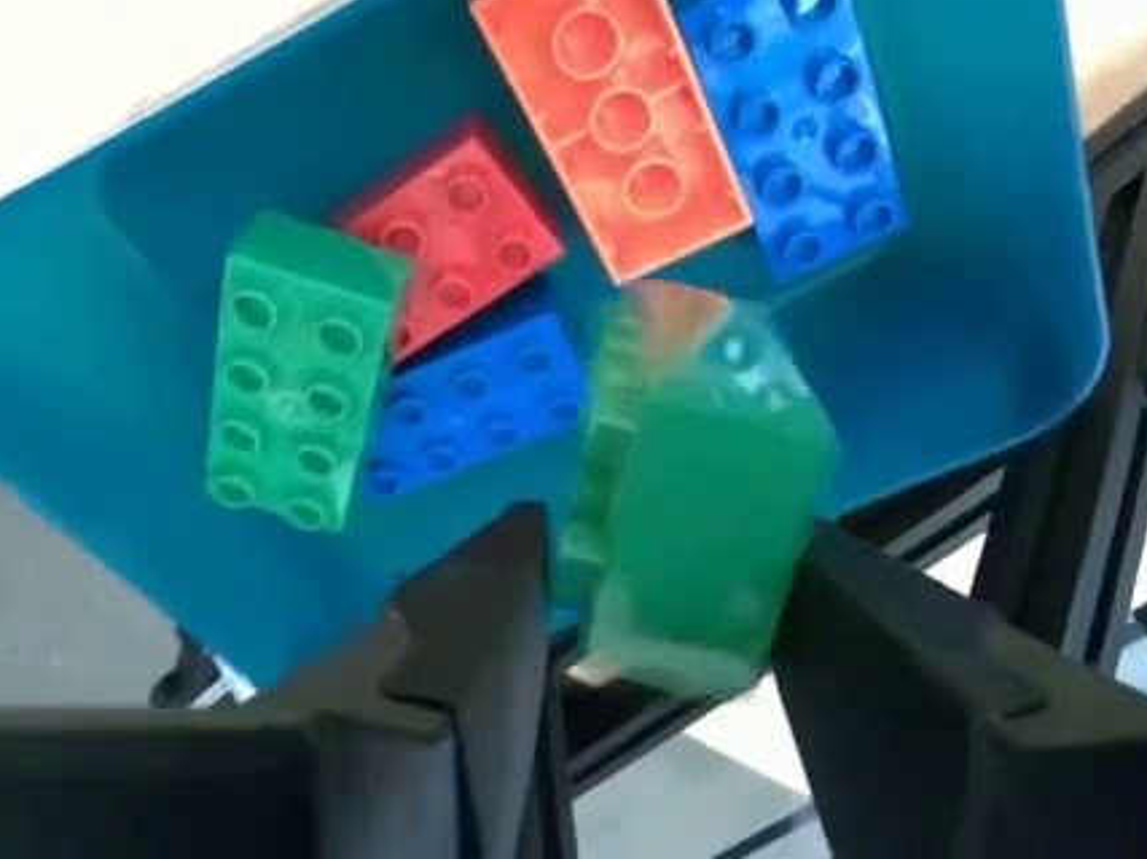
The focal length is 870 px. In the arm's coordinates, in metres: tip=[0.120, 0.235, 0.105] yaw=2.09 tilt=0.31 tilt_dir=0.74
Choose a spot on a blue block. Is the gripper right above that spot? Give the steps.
Blue block: at (809, 100)
Where the gripper would land: (664, 528)
Offset right in the image ≈ 0.040 m
Offset up in the image ≈ 0.022 m
Image right, in the arm's axes = (cos(yaw), sin(yaw)) = (cos(2.09), sin(2.09)) = (-0.496, 0.868)
Image up, in the arm's axes = (-sin(yaw), cos(yaw)) = (-0.868, -0.496)
Move = offset right * image right + offset up * image up = 0.040 * (-0.496, 0.868) + 0.022 * (-0.868, -0.496) = (-0.039, 0.024) m
Goal = tip + move = (0.120, 0.235) + (-0.039, 0.024) = (0.081, 0.259) m
Length of the move = sqrt((-0.039)^2 + 0.024^2) = 0.046 m
Lined up (within 0.02 m)? 0.046 >= 0.02, so no
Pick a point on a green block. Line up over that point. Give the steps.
Green block: at (699, 497)
Where the gripper would land: (664, 528)
Offset right in the image ≈ 0.000 m
Offset up in the image ≈ 0.022 m
Image right, in the arm's axes = (cos(yaw), sin(yaw)) = (cos(2.09), sin(2.09)) = (-0.496, 0.868)
Image up, in the arm's axes = (-sin(yaw), cos(yaw)) = (-0.868, -0.496)
Move = offset right * image right + offset up * image up = 0.000 * (-0.496, 0.868) + 0.022 * (-0.868, -0.496) = (-0.019, -0.011) m
Goal = tip + move = (0.120, 0.235) + (-0.019, -0.011) = (0.101, 0.224) m
Length of the move = sqrt((-0.019)^2 + (-0.011)^2) = 0.022 m
Already lined up (within 0.02 m)? 0.022 >= 0.02, so no
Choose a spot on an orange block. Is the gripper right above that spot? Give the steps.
Orange block: at (611, 92)
Where the gripper would land: (664, 528)
Offset right in the image ≈ 0.001 m
Offset up in the image ≈ 0.027 m
Image right, in the arm's axes = (cos(yaw), sin(yaw)) = (cos(2.09), sin(2.09)) = (-0.496, 0.868)
Image up, in the arm's axes = (-sin(yaw), cos(yaw)) = (-0.868, -0.496)
Move = offset right * image right + offset up * image up = 0.001 * (-0.496, 0.868) + 0.027 * (-0.868, -0.496) = (-0.024, -0.013) m
Goal = tip + move = (0.120, 0.235) + (-0.024, -0.013) = (0.096, 0.222) m
Length of the move = sqrt((-0.024)^2 + (-0.013)^2) = 0.027 m
Lined up (within 0.02 m)? 0.027 >= 0.02, so no
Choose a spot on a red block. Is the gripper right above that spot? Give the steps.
Red block: at (436, 232)
Where the gripper would land: (664, 528)
Offset right in the image ≈ -0.034 m
Offset up in the image ≈ -0.003 m
Image right, in the arm's axes = (cos(yaw), sin(yaw)) = (cos(2.09), sin(2.09)) = (-0.496, 0.868)
Image up, in the arm's axes = (-sin(yaw), cos(yaw)) = (-0.868, -0.496)
Move = offset right * image right + offset up * image up = -0.034 * (-0.496, 0.868) + (-0.003) * (-0.868, -0.496) = (0.019, -0.028) m
Goal = tip + move = (0.120, 0.235) + (0.019, -0.028) = (0.139, 0.207) m
Length of the move = sqrt(0.019^2 + (-0.028)^2) = 0.034 m
Lined up (within 0.02 m)? 0.034 >= 0.02, so no
